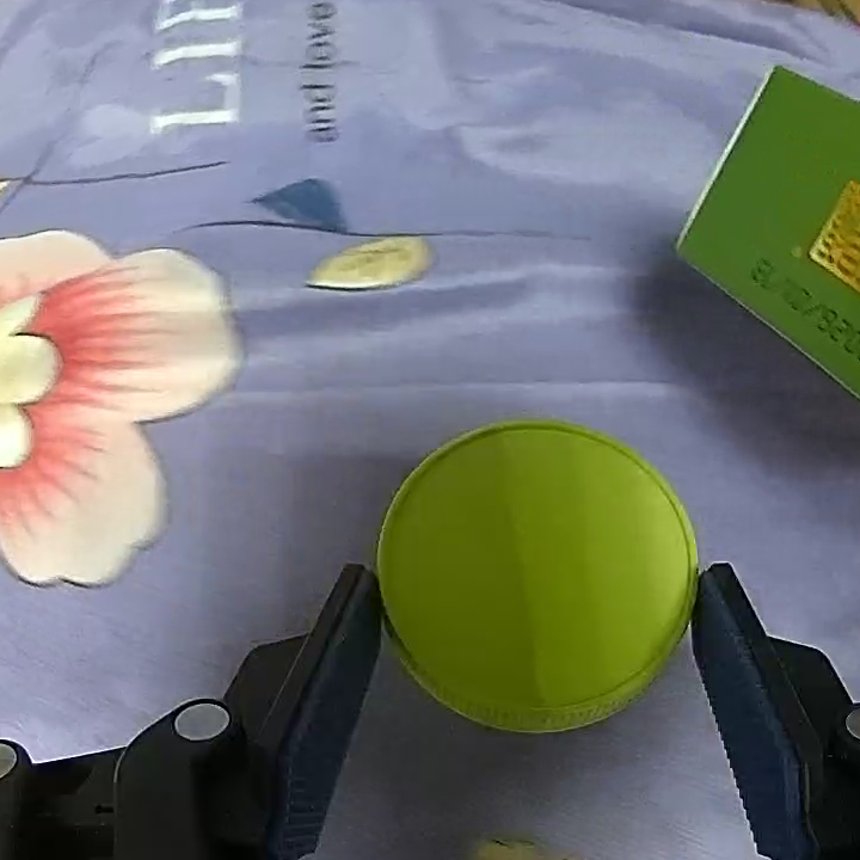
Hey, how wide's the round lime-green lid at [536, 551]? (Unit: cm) It's about 5.4 cm across.
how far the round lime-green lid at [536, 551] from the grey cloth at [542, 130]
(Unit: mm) 244 mm
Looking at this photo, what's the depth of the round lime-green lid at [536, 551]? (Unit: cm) The depth is 12.2 cm.
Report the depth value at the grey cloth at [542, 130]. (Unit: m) Around 0.316 m.
